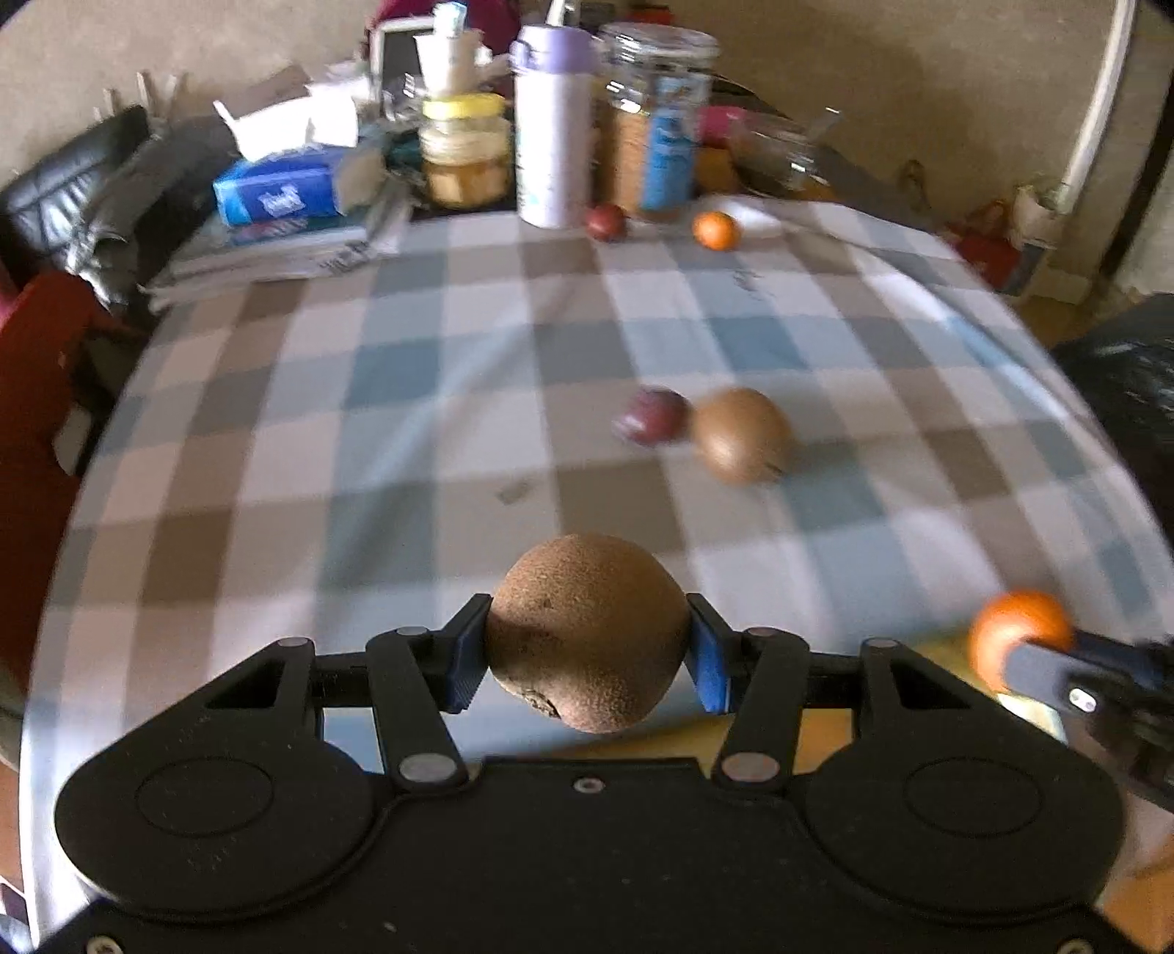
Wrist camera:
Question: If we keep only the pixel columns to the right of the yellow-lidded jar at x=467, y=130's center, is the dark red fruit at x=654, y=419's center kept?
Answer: Yes

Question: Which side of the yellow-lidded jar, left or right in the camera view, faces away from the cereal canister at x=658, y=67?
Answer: Left

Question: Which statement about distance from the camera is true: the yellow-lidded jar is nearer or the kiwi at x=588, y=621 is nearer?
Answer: The kiwi is nearer

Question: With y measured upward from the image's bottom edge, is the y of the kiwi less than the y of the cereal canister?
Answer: Yes

